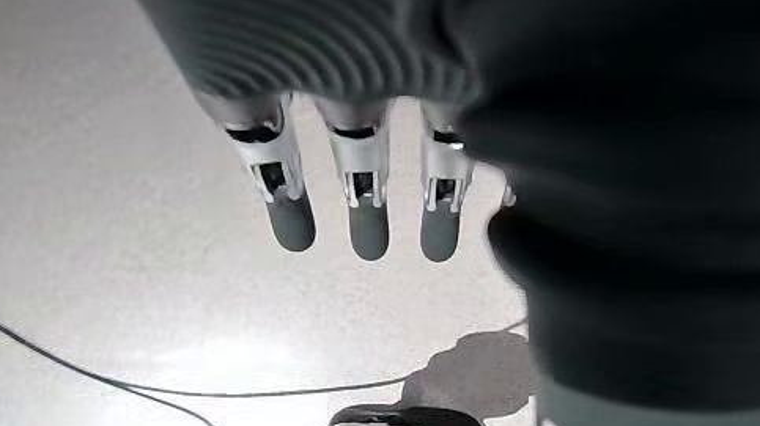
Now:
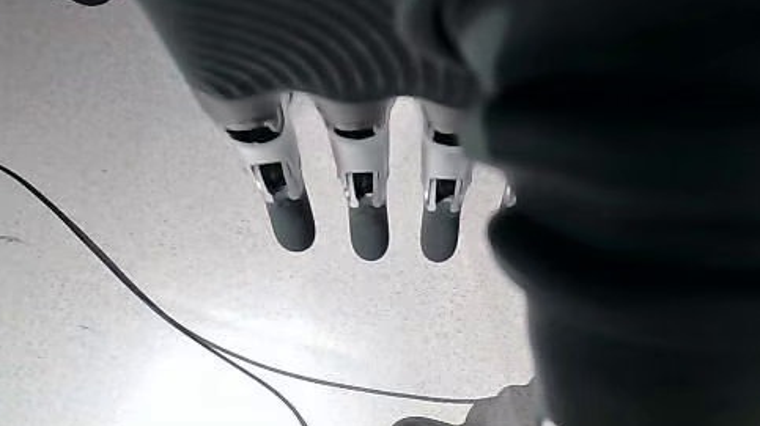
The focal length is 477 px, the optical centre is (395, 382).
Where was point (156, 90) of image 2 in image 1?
[11, 148]
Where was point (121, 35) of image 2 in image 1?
out of view
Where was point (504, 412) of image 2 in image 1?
[432, 380]
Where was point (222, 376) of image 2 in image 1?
[150, 415]
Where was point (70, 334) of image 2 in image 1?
out of view
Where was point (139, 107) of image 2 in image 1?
out of view
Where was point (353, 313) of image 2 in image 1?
[265, 321]
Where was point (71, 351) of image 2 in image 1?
out of view
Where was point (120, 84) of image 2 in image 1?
out of view
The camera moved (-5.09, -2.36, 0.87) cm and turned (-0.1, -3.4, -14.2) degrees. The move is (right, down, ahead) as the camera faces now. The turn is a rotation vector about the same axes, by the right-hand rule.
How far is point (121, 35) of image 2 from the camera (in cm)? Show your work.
Same point in image 1: out of view, so can't triangulate
Depth by eye ≈ 64.0 cm
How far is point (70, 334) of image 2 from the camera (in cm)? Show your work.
Same point in image 1: out of view, so can't triangulate
Depth by eye ≈ 64.8 cm
